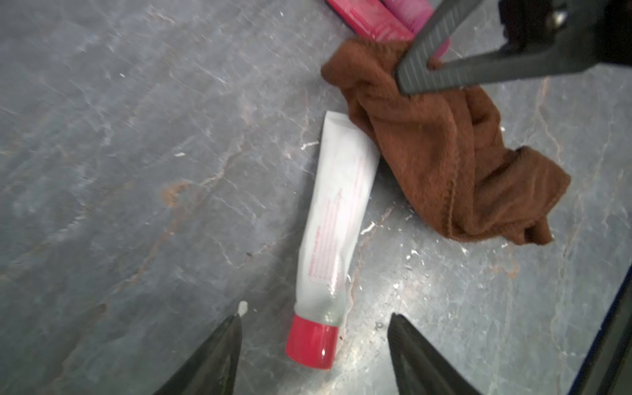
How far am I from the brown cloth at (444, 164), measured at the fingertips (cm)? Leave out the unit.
10.9
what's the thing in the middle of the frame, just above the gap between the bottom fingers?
It's a white squeeze tube with a red cap.
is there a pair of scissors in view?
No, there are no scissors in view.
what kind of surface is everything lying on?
a grey, stone-look surface with rusty veins
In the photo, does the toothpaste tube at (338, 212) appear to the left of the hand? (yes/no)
No
